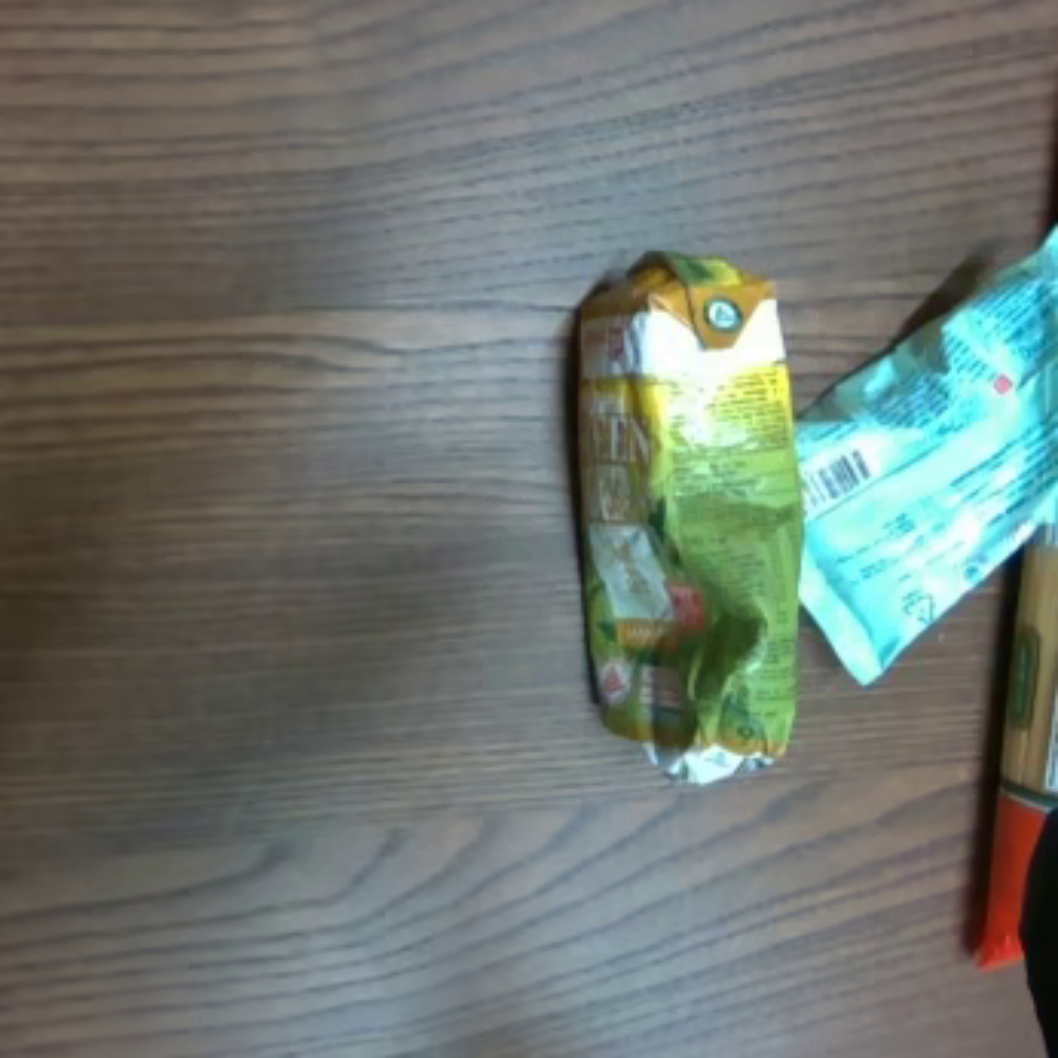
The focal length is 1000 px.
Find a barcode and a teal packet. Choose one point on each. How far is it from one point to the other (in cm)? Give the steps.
Barcode: pixel (833, 481), depth ≈ 29.8 cm
Teal packet: pixel (995, 426), depth ≈ 29.1 cm
Offset in the image plane ≈ 4.8 cm
Depth offset = 29.8 - 29.1 = 0.7 cm
Total distance = sqrt(offset in the image plane^2 + depth offset^2) = sqrt(4.8^2 + 0.7^2) = 4.9 cm
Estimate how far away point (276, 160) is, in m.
0.285
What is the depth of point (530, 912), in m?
0.328
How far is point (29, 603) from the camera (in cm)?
29.2
